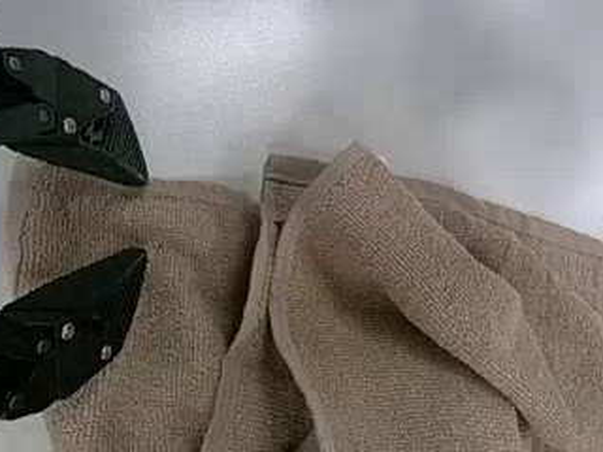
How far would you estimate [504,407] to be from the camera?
7.76 inches

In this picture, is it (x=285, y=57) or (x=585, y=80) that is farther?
(x=585, y=80)

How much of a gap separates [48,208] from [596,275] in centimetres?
36.0

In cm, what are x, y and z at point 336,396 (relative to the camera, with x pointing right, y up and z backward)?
(1.6, -7.8, -18.7)

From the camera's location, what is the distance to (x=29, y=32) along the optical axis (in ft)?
0.603

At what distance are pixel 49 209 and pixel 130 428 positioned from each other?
103 mm

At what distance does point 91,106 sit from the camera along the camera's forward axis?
0.152m

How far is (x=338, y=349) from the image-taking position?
201mm

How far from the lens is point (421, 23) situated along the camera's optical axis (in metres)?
0.273

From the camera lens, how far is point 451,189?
0.860 ft

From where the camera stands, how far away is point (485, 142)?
28.3cm

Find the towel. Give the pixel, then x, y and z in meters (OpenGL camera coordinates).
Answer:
(407, 358), at (0.052, -0.065, -0.203)

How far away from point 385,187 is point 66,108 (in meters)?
0.137

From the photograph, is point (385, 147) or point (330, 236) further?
point (385, 147)

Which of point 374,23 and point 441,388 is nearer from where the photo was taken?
point 441,388

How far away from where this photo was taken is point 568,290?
0.262m

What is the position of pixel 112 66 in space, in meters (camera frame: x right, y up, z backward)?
(-0.093, 0.078, -0.196)

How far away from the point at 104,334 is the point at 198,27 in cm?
16.1
